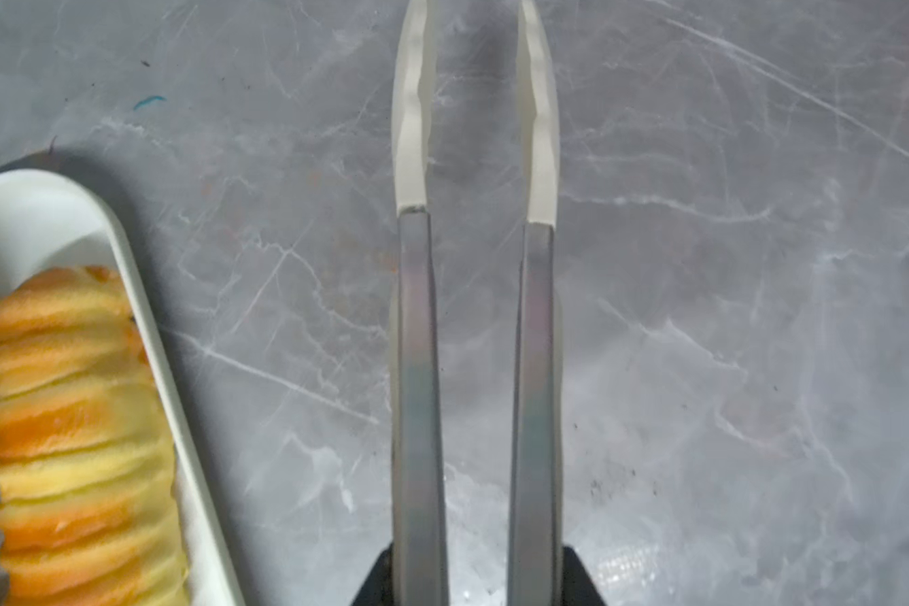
**What translation, sideways and vertical only, points the jaws at the white tray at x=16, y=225?**
Left by 7.1 inches, then up by 1.3 inches

**How far ahead of the fingertips is the white tray, measured along the gripper's pointing direction?**
Around 4.6 inches

